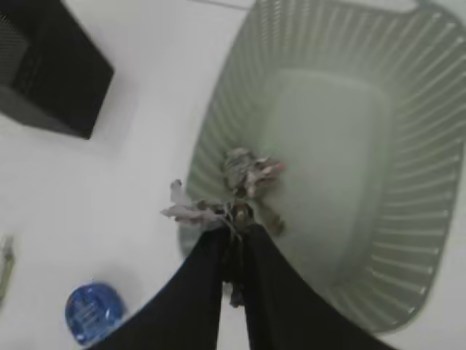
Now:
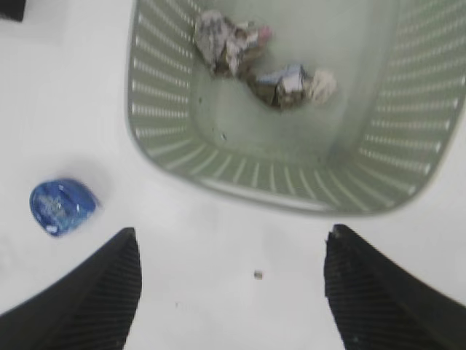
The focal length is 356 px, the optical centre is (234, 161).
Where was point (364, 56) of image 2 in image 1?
[363, 188]
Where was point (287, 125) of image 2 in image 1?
[299, 243]
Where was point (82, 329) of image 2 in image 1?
on the gripper
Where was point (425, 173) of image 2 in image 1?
[420, 294]
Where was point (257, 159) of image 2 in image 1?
hidden
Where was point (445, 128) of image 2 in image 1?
[435, 253]
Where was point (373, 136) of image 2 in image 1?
[375, 257]
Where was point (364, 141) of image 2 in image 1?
[368, 260]
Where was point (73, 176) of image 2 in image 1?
[109, 283]
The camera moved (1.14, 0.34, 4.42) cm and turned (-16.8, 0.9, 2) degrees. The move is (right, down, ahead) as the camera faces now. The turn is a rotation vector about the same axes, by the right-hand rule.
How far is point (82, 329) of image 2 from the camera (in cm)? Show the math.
In image 1: it moves with the camera, so can't triangulate
Depth by eye ≈ 7.6 cm
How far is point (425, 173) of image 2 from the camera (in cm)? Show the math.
In image 1: (420, 294)
Lens distortion: small
Without the rotation = (420, 294) rotated by (16.8, -0.9, -2) degrees = (405, 177)
Parallax in x = 405 - 425 = -20 px
Pixels from centre = 405 - 234 = 171 px
Depth = (focal length × move right - pixels from centre × move ahead) / parallax = (356 × 1.14 - 171 × 4.42) / (-20) = (405.84 - 755.82) / (-20) = -349.98 / (-20) = 17.5 cm
